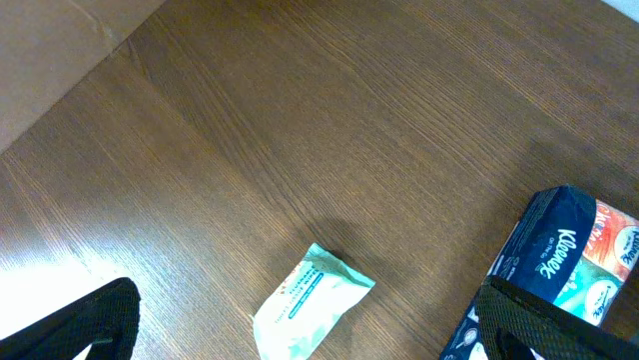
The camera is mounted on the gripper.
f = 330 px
fingertip-to-pale green wipes pack distance (metres): 0.202
fingertip-to-long Kleenex tissue multipack at <566, 258> lateral offset (metres; count right as positive): 0.199
approach-axis distance from fingertips to the long Kleenex tissue multipack at <566, 258> (metres): 0.134
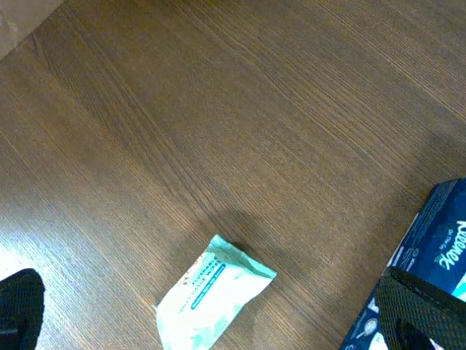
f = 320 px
fingertip-to-long Kleenex tissue multipack at <465, 249> distance (metres): 0.259
fingertip-to-teal packet at <225, 279> lateral offset (metres; count right as positive): 0.003
approach-axis distance from fingertips to the teal packet at <225, 279> (metres): 0.146
